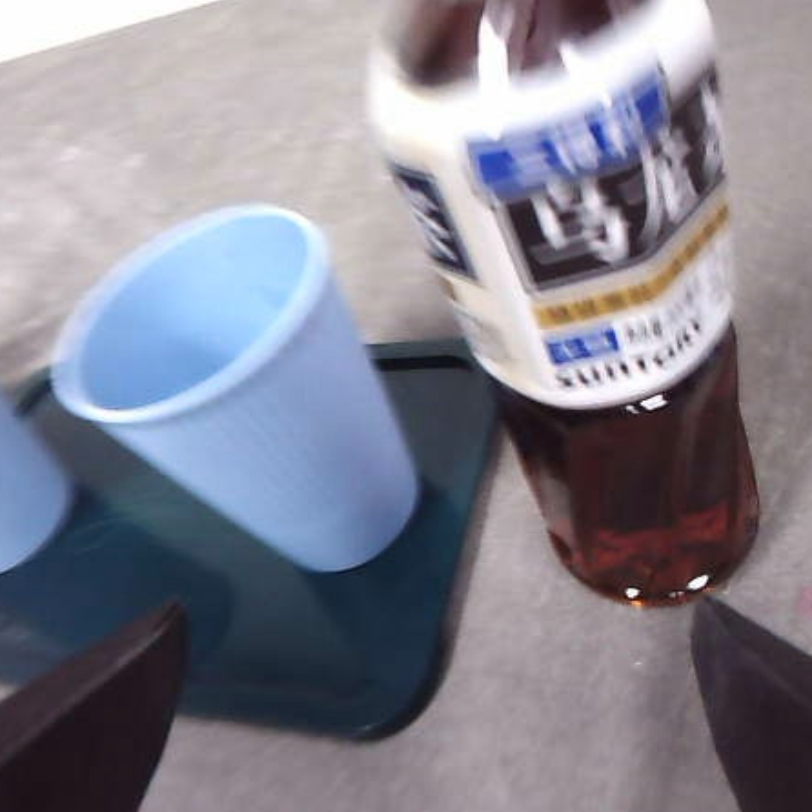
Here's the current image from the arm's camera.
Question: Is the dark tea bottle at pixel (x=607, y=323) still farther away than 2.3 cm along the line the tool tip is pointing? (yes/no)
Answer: Yes.

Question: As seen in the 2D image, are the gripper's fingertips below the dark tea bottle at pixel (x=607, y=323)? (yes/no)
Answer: Yes.

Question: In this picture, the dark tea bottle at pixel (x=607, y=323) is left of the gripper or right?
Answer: Right.

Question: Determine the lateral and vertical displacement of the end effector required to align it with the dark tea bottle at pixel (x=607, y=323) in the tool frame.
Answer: Right 3.2 cm / up 3.4 cm.

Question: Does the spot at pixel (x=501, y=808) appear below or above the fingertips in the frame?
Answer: Below.

